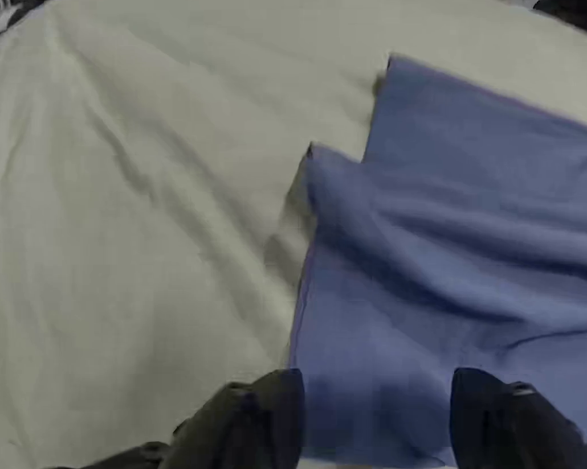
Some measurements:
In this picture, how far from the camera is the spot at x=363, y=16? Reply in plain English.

Close to 0.314 metres.

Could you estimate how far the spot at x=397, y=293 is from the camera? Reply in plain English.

I'd say 0.143 metres.

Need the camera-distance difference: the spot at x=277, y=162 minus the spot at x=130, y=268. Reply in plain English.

About 0.032 metres further away.

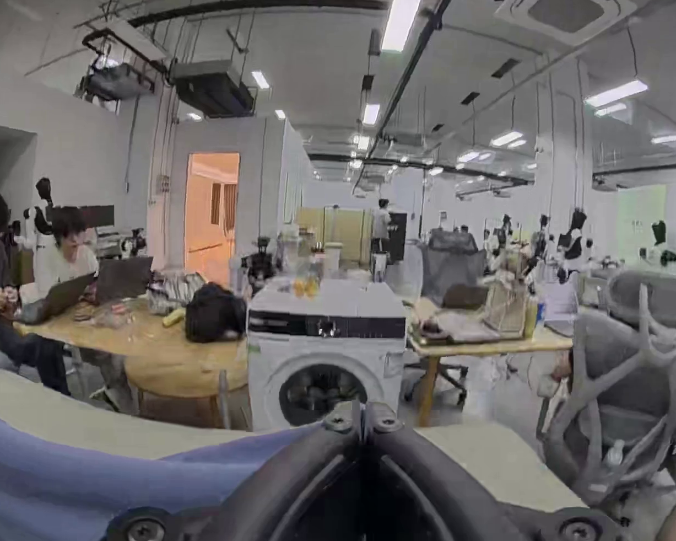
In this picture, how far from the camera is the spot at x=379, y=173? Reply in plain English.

Close to 7.917 metres.

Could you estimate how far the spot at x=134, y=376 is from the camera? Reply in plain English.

I'd say 1.220 metres.

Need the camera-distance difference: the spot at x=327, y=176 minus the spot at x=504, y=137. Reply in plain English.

About 1.786 metres further away.

